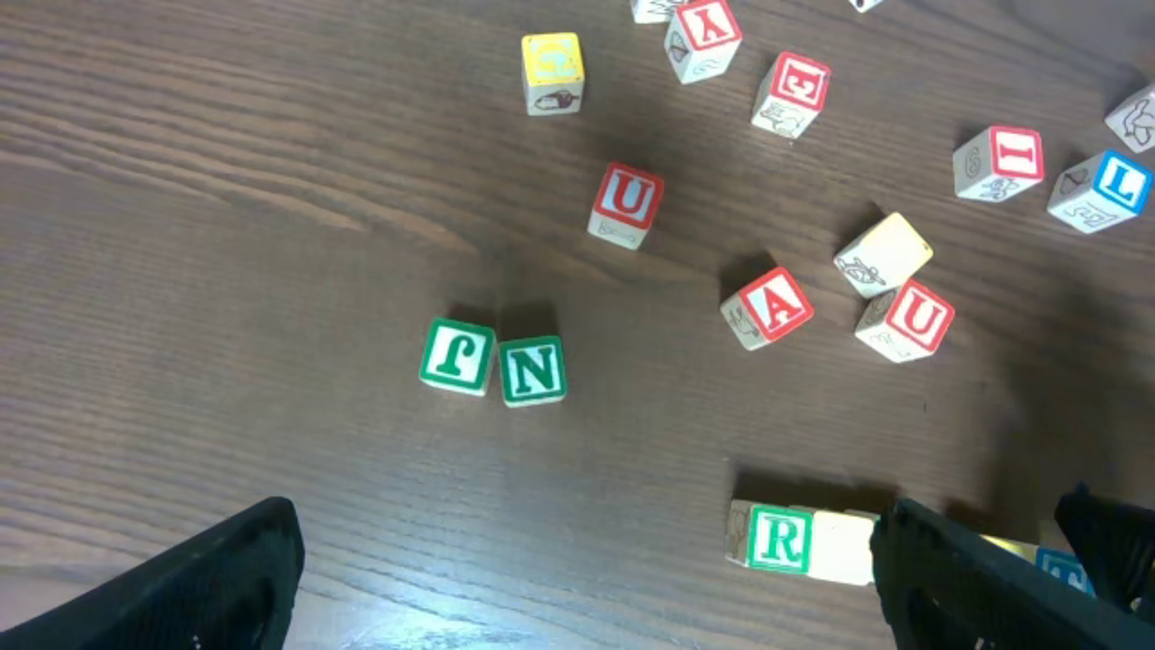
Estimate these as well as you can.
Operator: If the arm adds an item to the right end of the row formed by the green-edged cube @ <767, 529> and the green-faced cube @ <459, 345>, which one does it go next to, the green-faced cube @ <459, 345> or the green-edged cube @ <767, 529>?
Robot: the green-edged cube
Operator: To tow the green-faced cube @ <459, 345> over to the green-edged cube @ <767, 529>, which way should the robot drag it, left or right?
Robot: right
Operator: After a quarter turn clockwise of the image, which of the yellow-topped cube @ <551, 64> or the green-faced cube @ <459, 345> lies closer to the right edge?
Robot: the yellow-topped cube
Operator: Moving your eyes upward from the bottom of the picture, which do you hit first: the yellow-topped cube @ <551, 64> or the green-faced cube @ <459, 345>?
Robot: the green-faced cube
